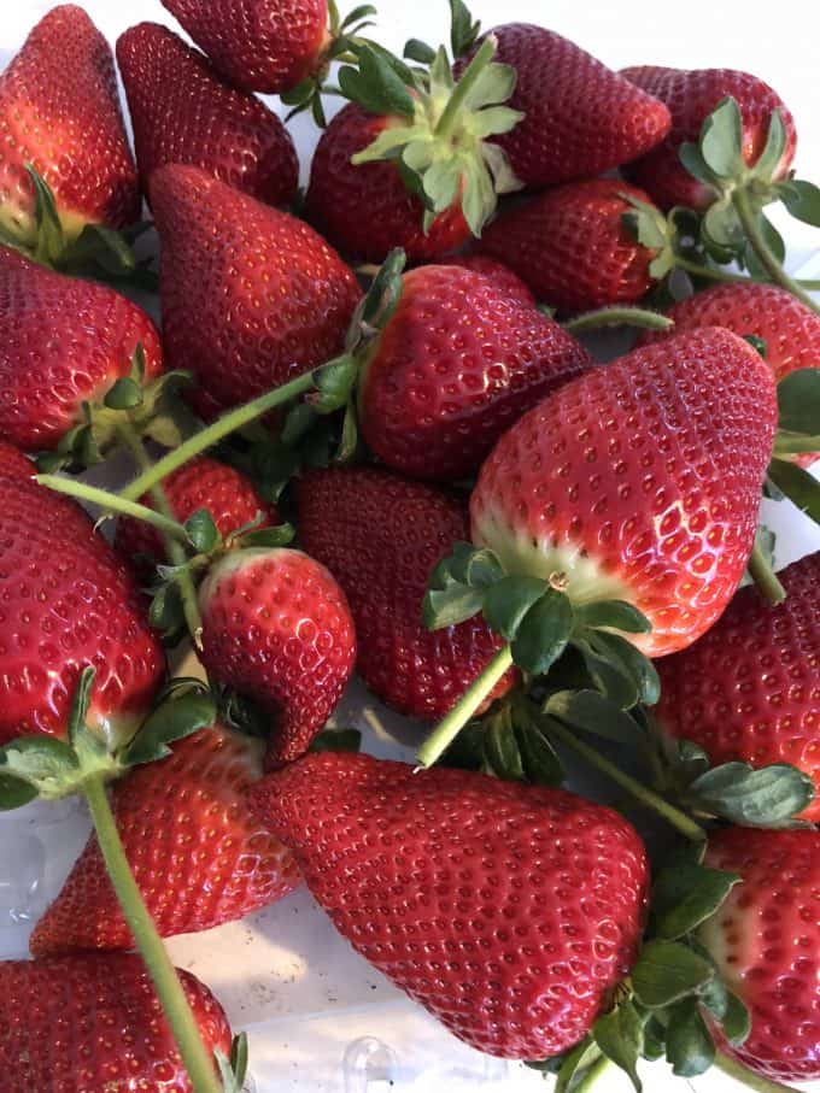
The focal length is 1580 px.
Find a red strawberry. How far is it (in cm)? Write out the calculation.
Location: (472, 891)
Edges: (265, 782), (624, 974)
Size in pixels = sqrt((624 - 265)^2 + (974 - 782)^2) = 407 px
Physical size ≈ 5.0 cm
Depth = focal length * physical size / size in pixels = 1580 * 5.0 / 407 = 19.4 cm
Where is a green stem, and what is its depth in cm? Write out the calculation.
Location: (217, 434)
Edges: (121, 494), (316, 374)
Size in pixels = sqrt((316 - 121)^2 + (494 - 374)^2) = 229 px
Physical size ≈ 3.1 cm
Depth = focal length * physical size / size in pixels = 1580 * 3.1 / 229 = 21.4 cm
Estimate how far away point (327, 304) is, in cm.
22.4
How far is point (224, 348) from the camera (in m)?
0.22
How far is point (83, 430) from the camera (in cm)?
22.1
